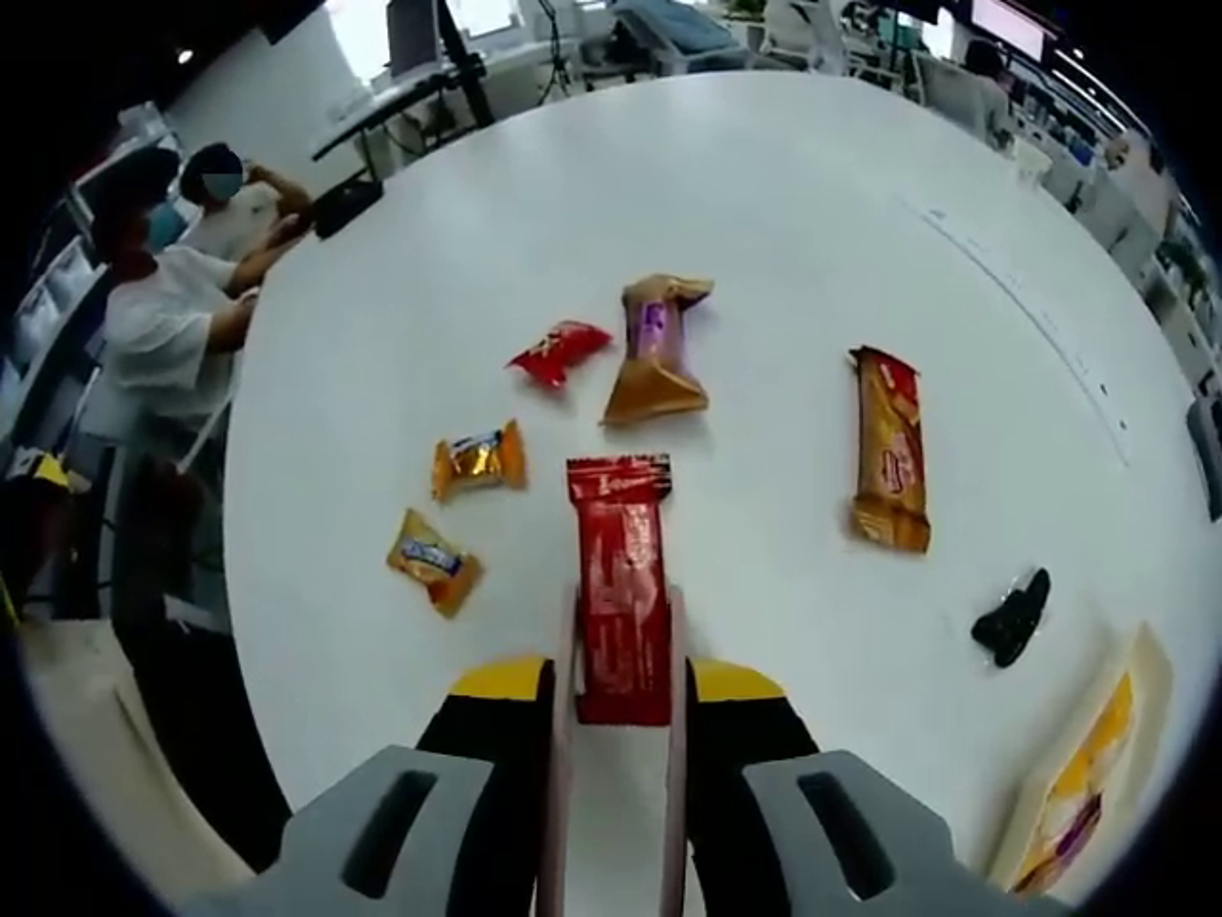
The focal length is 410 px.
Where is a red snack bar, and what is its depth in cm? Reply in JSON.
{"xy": [617, 491], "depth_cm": 13.7}
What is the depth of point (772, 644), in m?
0.122
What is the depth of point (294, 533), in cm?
17.0
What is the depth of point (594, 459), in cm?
14.3
